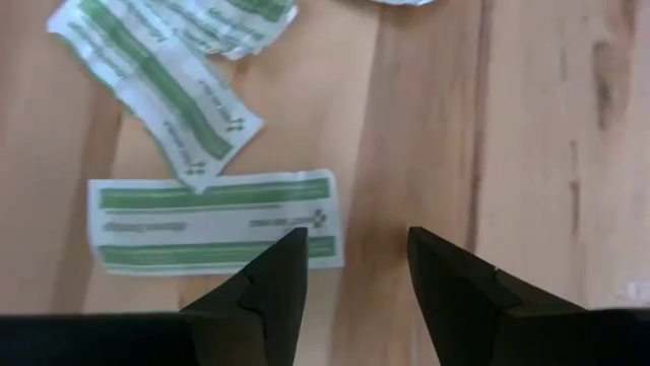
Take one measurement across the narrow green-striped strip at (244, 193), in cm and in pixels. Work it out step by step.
True span ≈ 8.2 cm
Opposite edges: (100, 200), (329, 189)
Span in the image = √((329 - 100)² + (200 - 189)²) = 229 px
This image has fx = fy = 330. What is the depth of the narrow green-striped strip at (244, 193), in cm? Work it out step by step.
Distance from the camera = focal length × true span / span in the image = 330 × 8.2 / 229 = 11.8 cm
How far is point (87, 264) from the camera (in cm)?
11.6
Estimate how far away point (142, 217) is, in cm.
11.4
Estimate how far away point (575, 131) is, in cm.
11.1
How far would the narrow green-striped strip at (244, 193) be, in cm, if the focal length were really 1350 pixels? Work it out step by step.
Distance from the camera = focal length × true span / span in the image = 1350 × 8.2 / 229 = 48.3 cm
